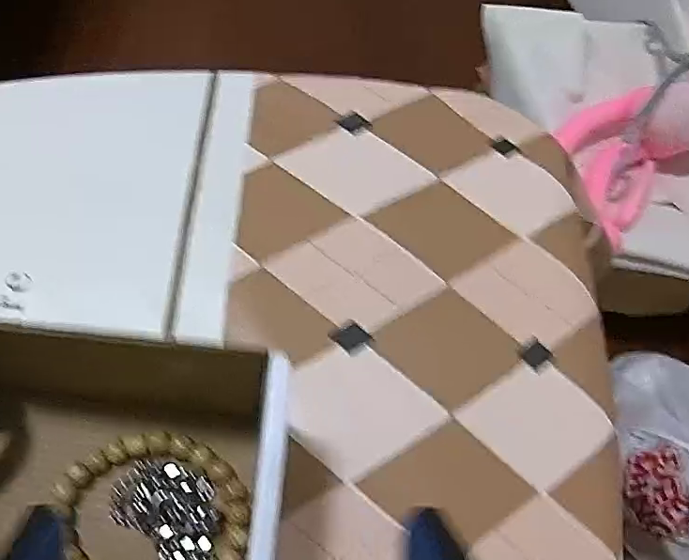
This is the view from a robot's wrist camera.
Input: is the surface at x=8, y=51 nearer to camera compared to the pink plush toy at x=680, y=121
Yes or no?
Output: No.
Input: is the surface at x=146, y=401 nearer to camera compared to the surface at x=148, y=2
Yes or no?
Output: Yes.
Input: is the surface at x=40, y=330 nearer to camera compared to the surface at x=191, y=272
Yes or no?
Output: Yes.
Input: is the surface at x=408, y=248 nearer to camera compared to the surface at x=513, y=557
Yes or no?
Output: No.
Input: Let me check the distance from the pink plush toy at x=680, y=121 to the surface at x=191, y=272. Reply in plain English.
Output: Approximately 66.1cm.
